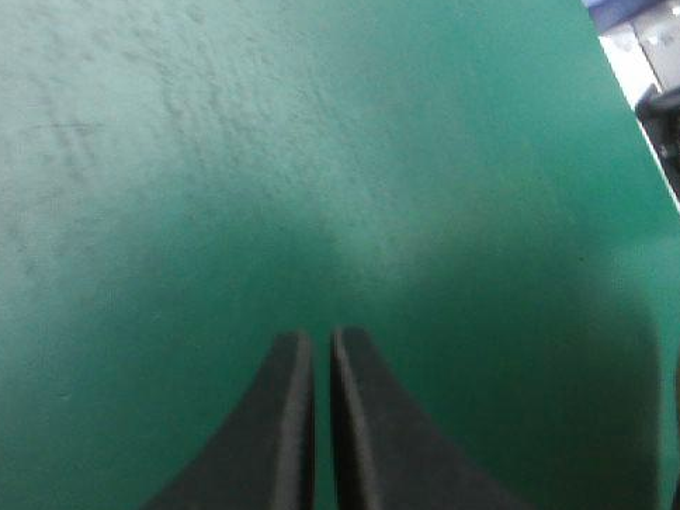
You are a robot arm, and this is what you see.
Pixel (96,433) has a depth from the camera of 213 mm.
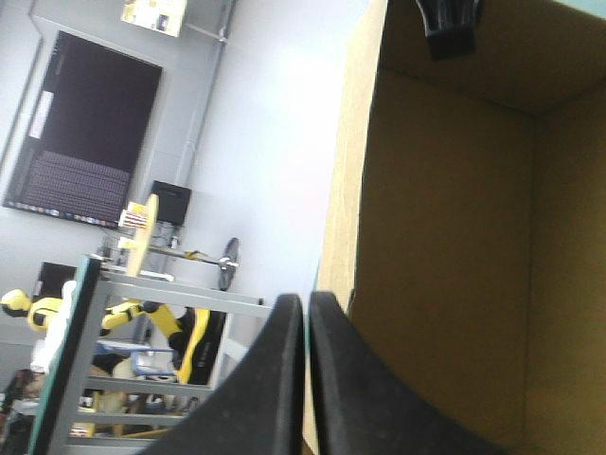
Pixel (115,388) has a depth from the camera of 2568 mm.
